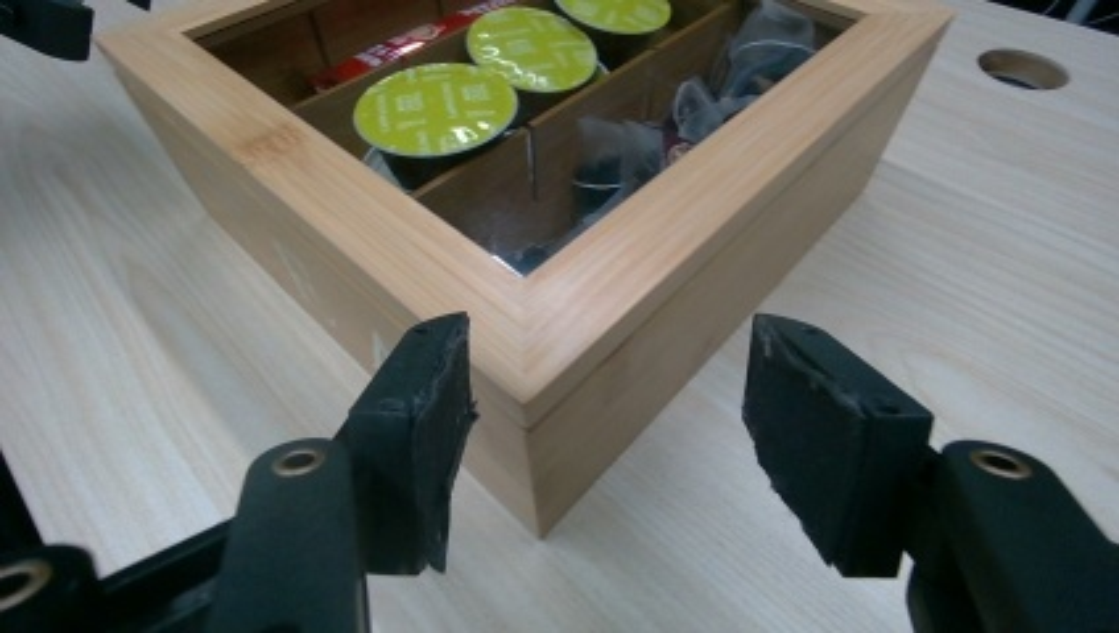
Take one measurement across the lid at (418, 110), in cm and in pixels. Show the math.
Physical size ≈ 5.3 cm
Edge pixels: (354, 110), (515, 110)
Apparent size = 515 - 354 = 161 px
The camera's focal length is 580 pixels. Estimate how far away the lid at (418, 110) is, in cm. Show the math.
Depth = focal length * physical size / apparent size = 580 * 5.3 / 161 = 19.1 cm
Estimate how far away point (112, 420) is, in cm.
21.0
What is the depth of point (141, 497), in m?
0.191
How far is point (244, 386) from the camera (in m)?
0.218
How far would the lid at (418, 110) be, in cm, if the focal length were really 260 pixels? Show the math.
Depth = focal length * physical size / apparent size = 260 * 5.3 / 161 = 8.6 cm
